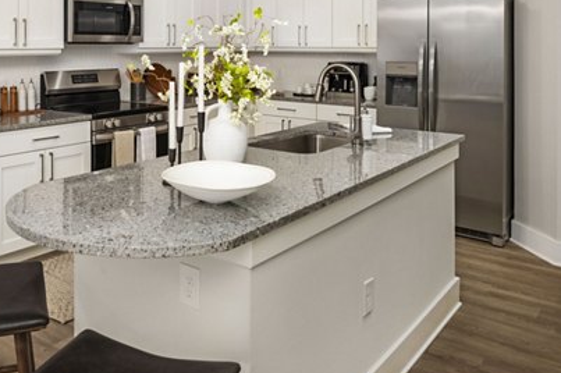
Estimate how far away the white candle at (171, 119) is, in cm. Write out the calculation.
Opposite edges: (171, 81), (172, 149)
True size ≈ 23.9 cm
Apparent size = √((172 − 171)² + (149 − 81)²) = 68 px
Focal length ≈ 610 px
Distance = focal length × true size ÷ apparent size = 610 × 23.9 ÷ 68 = 214.4 cm
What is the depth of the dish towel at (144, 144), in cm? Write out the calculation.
Opposite edges: (146, 127), (146, 160)
True size ≈ 24.1 cm
Apparent size = 160 − 127 = 33 px
Distance = focal length × true size ÷ apparent size = 610 × 24.1 ÷ 33 = 445.5 cm
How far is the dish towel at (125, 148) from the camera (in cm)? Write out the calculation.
Opposite edges: (123, 130), (123, 165)
True size ≈ 24.5 cm
Apparent size = 165 − 130 = 35 px
Distance = focal length × true size ÷ apparent size = 610 × 24.5 ÷ 35 = 427.0 cm
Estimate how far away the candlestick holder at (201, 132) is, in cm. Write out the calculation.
Opposite edges: (201, 111), (200, 160)
True size ≈ 17.7 cm
Apparent size = √((201 − 200)² + (160 − 111)²) = 49 px
Distance = focal length × true size ÷ apparent size = 610 × 17.7 ÷ 49 = 220.3 cm
